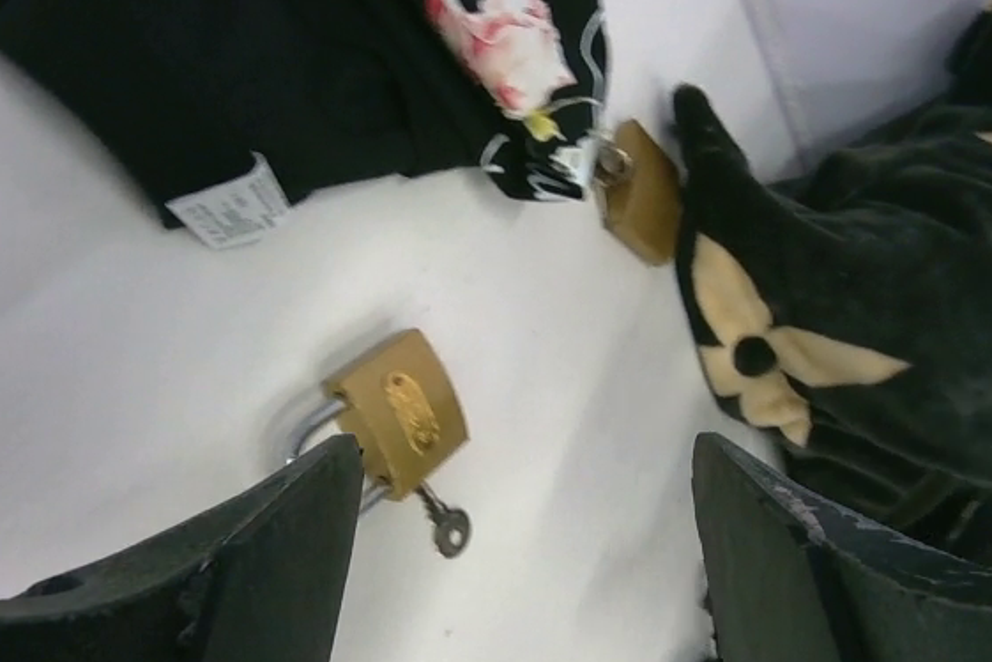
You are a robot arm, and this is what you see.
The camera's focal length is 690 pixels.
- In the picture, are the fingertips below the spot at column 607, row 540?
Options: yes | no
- no
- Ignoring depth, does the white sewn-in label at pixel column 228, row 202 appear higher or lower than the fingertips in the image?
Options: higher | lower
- higher
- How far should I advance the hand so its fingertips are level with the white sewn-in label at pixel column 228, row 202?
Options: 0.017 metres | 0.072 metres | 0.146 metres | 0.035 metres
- 0.072 metres
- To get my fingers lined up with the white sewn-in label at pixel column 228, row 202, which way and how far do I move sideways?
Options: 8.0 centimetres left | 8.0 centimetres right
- 8.0 centimetres left
